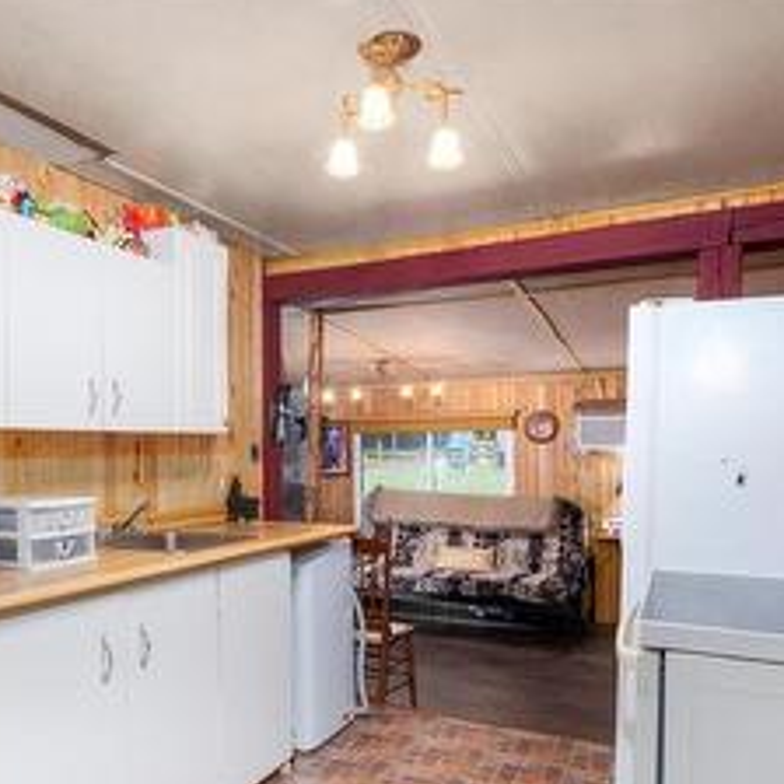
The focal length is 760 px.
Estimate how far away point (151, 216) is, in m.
2.994
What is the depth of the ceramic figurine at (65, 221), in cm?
254.8
